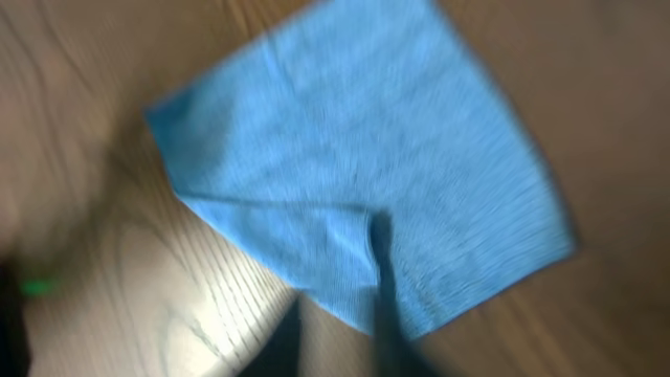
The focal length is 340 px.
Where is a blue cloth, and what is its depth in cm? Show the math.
Location: (348, 124)
Endpoints: (270, 33), (446, 320)
Apparent size = sqrt((446 - 270)**2 + (320 - 33)**2) = 337 px
Actual size ~ 31.0 cm
Depth = focal length * actual size / apparent size = 340 * 31.0 / 337 = 31.3 cm
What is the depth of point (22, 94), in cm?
42.6
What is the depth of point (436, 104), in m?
0.29
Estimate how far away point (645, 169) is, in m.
0.24
